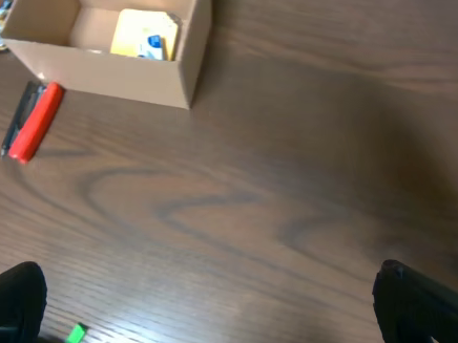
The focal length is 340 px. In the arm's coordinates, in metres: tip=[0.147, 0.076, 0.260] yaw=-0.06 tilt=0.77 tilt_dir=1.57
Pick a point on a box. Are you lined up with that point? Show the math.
Box: pixel (63, 15)
Going straight down, the gripper lands at: (222, 286)
Gap right in the image ≈ -0.199 m
Gap up in the image ≈ 0.327 m
Image right, in the arm's axes = (cos(yaw), sin(yaw)) = (cos(-0.06), sin(-0.06)) = (0.998, -0.060)
Image up, in the arm's axes = (-sin(yaw), cos(yaw)) = (0.060, 0.998)
Move = gap right × image right + gap up × image up = -0.199 × (0.998, -0.060) + 0.327 × (0.060, 0.998) = (-0.179, 0.338) m
Target = tip + move = (0.147, 0.076) + (-0.179, 0.338) = (-0.032, 0.414) m
Length of the move = √((-0.179)² + 0.338²) = 0.382 m
Lined up (within 0.02 m)? 0.382 ≥ 0.02, so no
